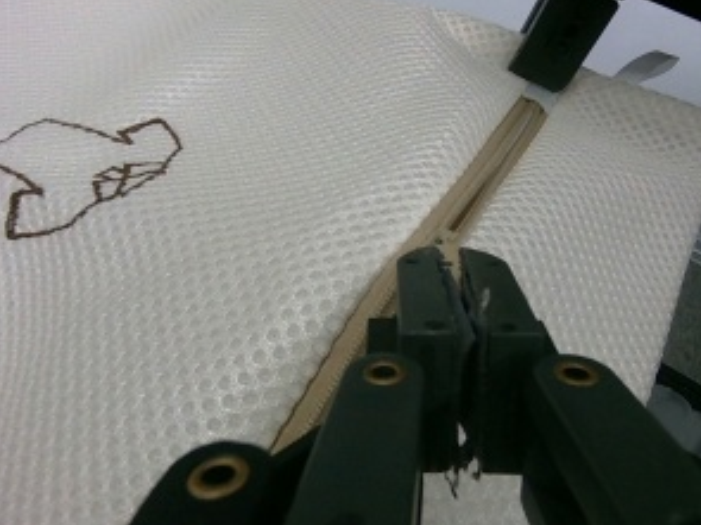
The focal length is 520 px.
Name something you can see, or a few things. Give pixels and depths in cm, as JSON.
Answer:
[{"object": "zipper", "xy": [485, 174], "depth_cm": 15.2}]

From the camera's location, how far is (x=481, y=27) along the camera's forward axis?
17.4cm

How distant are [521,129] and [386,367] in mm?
117

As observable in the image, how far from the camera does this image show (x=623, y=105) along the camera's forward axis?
0.519ft

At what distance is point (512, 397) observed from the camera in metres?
0.074

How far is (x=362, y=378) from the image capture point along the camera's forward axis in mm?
69

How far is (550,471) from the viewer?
0.067m

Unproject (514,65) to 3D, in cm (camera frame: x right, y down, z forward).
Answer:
(5.4, -6.5, 16.5)

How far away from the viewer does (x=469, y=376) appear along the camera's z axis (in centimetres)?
7.9

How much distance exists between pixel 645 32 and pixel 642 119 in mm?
207

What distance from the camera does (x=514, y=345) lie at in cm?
7.3

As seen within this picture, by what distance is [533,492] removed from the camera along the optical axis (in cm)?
7.1

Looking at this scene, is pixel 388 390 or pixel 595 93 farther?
pixel 595 93

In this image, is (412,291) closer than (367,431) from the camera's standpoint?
No

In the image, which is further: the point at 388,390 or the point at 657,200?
the point at 657,200

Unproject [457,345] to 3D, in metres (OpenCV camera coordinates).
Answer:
(0.016, 0.012, 0.076)

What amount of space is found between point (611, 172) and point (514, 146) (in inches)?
1.23

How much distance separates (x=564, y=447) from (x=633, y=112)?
138mm
